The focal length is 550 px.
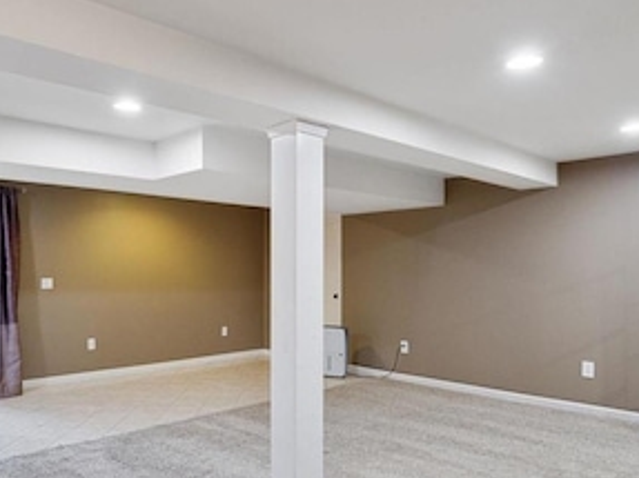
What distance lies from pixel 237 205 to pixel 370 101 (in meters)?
4.51

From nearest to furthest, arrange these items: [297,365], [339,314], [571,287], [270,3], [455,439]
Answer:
[270,3], [297,365], [455,439], [571,287], [339,314]

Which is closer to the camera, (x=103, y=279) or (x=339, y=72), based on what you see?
(x=339, y=72)

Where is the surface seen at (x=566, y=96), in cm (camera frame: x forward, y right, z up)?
(364, 148, 86)

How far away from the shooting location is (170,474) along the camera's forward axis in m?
3.28

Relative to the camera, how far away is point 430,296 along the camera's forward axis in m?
6.36

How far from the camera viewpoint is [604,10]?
98.3 inches

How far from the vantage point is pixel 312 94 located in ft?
10.3

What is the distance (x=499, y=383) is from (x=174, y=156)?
12.8 feet

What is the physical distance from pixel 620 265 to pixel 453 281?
1.58 m

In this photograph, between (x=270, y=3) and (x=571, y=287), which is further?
(x=571, y=287)

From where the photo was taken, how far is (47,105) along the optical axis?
3.88 metres

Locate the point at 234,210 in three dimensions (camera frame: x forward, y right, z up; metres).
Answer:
(7.91, -1.27, 0.40)

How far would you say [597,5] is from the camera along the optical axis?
2.46m

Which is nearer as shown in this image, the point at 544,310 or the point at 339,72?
the point at 339,72

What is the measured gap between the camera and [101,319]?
616 centimetres

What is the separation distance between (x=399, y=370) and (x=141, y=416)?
3155 millimetres

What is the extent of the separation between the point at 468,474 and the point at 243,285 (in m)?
4.95

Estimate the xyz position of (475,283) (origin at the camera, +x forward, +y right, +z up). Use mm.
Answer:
(6017, 1593, -493)

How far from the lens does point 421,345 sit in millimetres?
6382

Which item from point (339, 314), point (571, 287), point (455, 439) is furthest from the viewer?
point (339, 314)

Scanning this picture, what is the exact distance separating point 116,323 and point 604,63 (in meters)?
5.39

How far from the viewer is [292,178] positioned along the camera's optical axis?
3.08 metres
